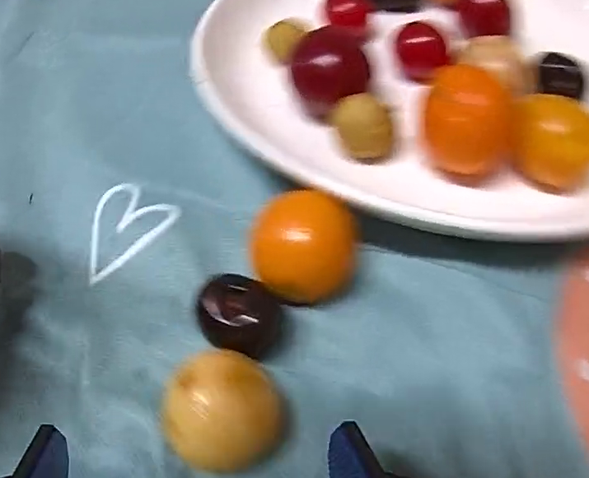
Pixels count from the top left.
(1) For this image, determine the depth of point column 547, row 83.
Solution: About 21.8 cm.
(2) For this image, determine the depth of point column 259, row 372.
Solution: About 14.5 cm.
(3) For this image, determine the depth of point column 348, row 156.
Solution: About 21.7 cm.
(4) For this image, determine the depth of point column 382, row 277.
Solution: About 18.6 cm.
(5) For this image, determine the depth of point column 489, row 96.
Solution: About 17.9 cm.
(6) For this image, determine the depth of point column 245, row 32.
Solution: About 26.7 cm.
